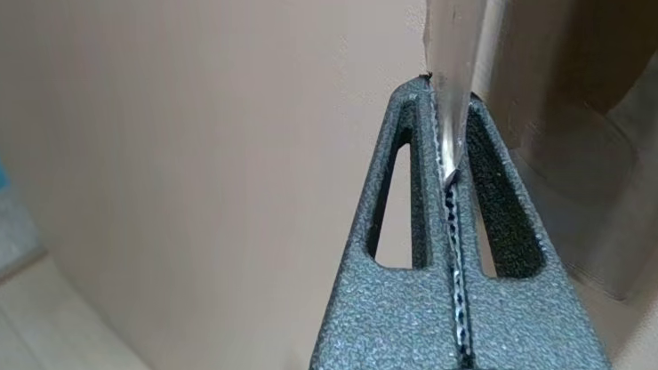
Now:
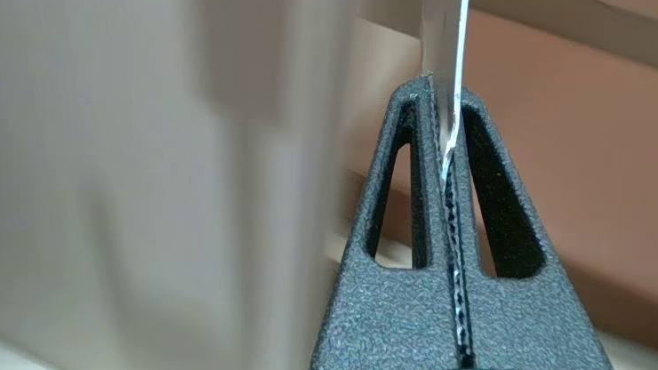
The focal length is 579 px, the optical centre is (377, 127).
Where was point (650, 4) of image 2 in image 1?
out of view
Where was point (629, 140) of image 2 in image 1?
out of view
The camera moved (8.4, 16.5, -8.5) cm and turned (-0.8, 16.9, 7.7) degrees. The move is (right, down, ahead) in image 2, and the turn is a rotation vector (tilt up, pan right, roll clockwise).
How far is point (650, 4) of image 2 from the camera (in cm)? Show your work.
Same point in image 1: out of view, so can't triangulate
Depth by eye ~ 85.4 cm
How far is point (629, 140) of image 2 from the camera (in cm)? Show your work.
Same point in image 1: out of view, so can't triangulate
Depth by eye ~ 71.6 cm
